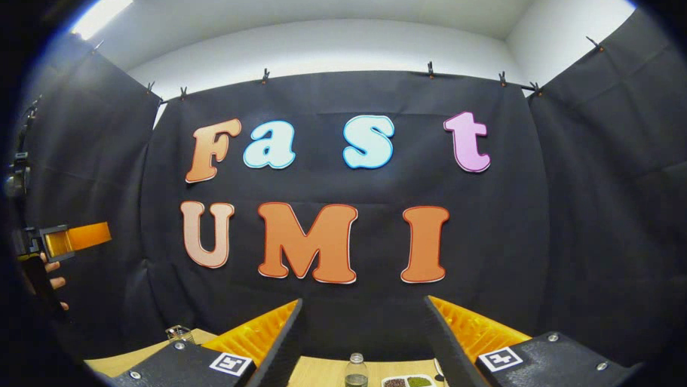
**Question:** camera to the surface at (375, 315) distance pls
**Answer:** Looks like 74.1cm.

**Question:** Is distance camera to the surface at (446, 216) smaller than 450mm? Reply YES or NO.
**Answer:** NO

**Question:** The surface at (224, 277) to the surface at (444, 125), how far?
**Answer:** It's about 109.0cm.

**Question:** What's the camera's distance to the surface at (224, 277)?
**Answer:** Approximately 79.2cm.

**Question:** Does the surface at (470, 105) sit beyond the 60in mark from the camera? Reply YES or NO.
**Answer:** NO

